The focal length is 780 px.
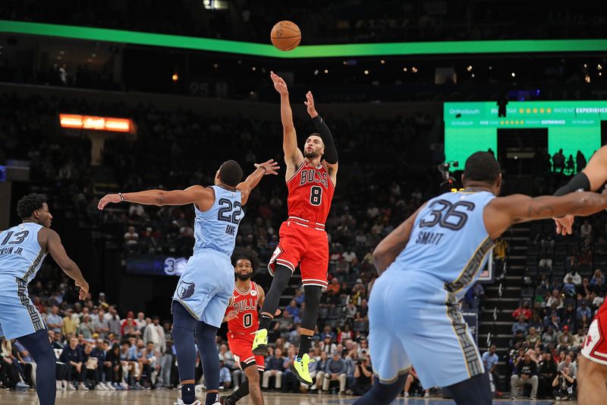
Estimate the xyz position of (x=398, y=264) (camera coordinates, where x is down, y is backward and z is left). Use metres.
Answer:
(0.39, -5.00, -0.61)

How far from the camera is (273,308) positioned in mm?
8477

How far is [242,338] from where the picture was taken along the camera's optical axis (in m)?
9.79

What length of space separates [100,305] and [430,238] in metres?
18.3

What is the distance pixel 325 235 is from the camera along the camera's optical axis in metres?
9.28

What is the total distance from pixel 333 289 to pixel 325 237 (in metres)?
14.2

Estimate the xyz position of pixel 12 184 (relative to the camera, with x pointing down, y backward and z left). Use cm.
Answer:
(-68, -2897, 1082)

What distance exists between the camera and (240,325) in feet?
32.6

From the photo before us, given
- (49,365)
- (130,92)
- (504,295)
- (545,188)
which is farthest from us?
(130,92)

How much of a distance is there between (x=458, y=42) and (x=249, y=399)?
979 inches

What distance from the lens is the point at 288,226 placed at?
907 centimetres

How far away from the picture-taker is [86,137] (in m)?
32.7

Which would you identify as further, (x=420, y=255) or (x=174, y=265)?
(x=174, y=265)

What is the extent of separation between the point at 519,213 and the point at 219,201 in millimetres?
4152

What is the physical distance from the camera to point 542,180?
2975cm

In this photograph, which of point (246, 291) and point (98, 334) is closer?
point (246, 291)

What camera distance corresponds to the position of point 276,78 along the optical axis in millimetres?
8984

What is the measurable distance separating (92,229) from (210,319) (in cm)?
1957

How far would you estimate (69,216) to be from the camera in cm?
2742

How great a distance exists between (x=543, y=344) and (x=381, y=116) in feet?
64.5

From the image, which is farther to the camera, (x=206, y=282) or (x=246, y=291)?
(x=246, y=291)

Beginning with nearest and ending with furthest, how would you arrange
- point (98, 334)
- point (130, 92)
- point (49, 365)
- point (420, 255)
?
point (420, 255)
point (49, 365)
point (98, 334)
point (130, 92)

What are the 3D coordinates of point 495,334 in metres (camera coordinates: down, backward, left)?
(3.80, -22.45, -5.52)
